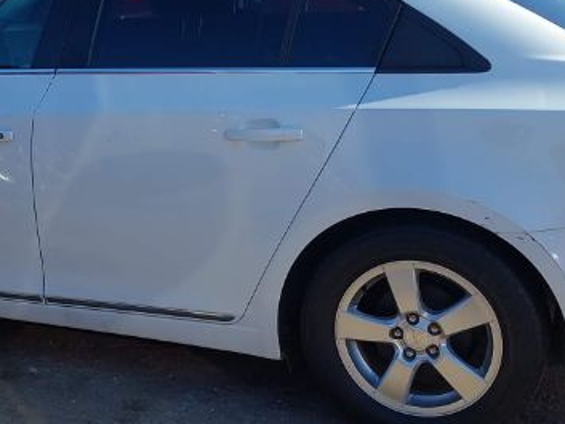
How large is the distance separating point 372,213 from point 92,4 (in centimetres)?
123

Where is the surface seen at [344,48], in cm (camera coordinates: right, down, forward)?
(20, -52, 356)

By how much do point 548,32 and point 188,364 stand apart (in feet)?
5.88

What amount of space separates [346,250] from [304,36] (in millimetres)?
697

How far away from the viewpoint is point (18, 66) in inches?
152

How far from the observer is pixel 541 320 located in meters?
3.45

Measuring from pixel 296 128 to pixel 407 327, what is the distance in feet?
2.28

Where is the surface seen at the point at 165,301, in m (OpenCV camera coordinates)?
(-0.39, 0.30, 3.76)

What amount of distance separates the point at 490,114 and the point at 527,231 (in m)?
0.35

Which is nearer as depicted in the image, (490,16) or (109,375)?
(490,16)

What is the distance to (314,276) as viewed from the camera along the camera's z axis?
11.8ft

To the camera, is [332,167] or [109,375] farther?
[109,375]

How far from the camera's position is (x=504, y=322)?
11.3ft

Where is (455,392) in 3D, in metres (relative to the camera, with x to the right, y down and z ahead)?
(0.52, 0.55, 3.57)

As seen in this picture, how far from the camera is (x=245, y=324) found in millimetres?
3698

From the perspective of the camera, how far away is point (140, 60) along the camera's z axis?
3.73 metres

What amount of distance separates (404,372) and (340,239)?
1.48 feet

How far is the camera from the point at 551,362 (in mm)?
3609

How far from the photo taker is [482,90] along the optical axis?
3403mm

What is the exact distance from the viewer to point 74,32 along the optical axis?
12.5 ft

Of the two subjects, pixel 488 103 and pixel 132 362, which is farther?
pixel 132 362
